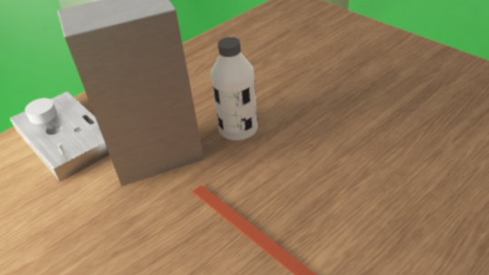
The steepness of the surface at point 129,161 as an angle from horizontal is 90 deg.
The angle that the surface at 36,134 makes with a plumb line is 90 deg.
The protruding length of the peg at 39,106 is 2 cm.
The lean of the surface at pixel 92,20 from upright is 90 deg.
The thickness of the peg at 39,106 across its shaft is 4 cm.
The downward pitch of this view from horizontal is 40 deg.
